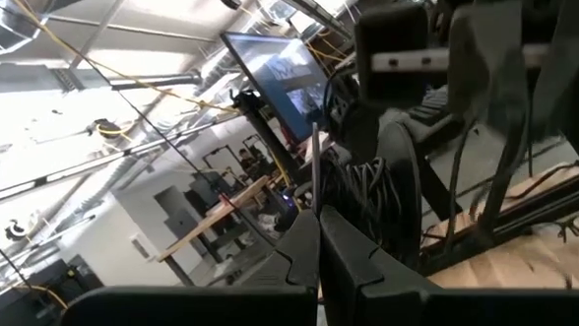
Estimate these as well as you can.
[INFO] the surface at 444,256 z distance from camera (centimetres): 64
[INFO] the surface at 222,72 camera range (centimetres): 497
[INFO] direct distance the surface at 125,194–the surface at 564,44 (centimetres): 587
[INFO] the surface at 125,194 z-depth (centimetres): 525
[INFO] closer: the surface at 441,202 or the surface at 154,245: surface at 441,202
